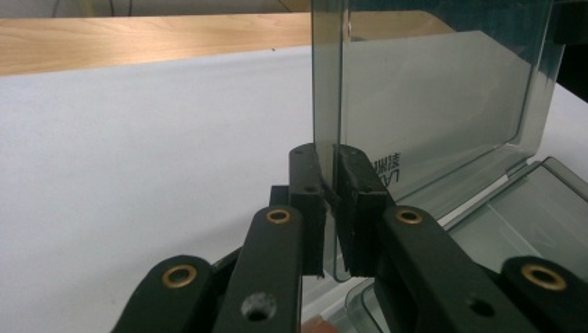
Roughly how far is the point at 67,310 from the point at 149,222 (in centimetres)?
4.5

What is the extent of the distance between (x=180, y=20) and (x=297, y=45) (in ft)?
0.409

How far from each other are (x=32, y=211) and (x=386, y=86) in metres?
0.174

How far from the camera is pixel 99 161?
6.23 inches

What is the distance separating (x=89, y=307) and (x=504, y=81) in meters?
0.264

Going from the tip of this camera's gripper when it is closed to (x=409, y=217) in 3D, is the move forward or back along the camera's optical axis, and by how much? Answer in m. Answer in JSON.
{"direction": "back", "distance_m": 0.036}

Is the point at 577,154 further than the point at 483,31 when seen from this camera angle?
Yes

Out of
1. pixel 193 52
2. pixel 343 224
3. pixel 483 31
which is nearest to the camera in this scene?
pixel 343 224

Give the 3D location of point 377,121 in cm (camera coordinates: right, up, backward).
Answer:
(4.2, 2.3, -15.0)

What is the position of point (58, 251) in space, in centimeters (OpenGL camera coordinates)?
(-10.0, -3.6, -12.7)

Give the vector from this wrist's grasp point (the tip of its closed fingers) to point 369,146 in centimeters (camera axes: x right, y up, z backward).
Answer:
(2.8, 1.2, -3.8)

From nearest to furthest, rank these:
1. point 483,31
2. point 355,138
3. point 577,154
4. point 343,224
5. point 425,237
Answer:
point 425,237, point 343,224, point 355,138, point 483,31, point 577,154

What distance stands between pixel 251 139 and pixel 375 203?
5.14 inches

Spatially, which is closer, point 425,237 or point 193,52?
point 425,237

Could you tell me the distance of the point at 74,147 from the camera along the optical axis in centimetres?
16.0

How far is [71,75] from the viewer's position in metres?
0.191

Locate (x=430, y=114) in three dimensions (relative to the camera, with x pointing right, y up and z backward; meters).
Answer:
(0.079, 0.030, -0.173)

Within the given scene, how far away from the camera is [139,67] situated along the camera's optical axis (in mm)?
212

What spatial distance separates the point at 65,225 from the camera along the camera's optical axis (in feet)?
0.440

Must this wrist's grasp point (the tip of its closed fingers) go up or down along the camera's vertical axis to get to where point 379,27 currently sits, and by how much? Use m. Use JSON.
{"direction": "up", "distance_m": 0.063}

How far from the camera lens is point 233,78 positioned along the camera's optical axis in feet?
0.765

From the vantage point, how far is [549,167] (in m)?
0.207

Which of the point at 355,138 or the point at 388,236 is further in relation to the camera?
the point at 355,138

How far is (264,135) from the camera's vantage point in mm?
203

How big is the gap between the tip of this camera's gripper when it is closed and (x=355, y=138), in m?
0.038

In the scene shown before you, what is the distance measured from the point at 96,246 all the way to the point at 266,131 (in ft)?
0.386

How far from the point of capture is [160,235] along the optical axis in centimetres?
14.3
